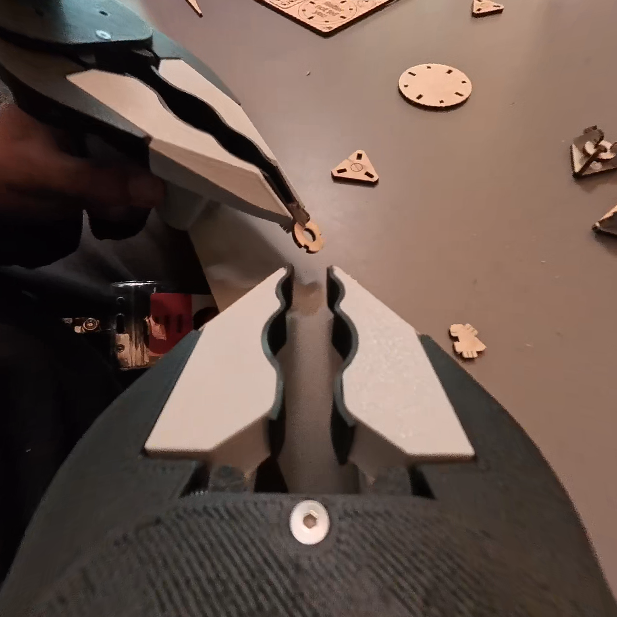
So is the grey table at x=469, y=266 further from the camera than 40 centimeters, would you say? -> No.
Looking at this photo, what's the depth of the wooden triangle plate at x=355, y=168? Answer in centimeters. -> 20.5 centimeters.
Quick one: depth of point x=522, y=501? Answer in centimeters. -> 5.7 centimeters.
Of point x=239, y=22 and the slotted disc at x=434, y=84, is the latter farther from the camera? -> No.
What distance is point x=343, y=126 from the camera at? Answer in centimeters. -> 22.6 centimeters.
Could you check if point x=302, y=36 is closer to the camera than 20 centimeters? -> No.
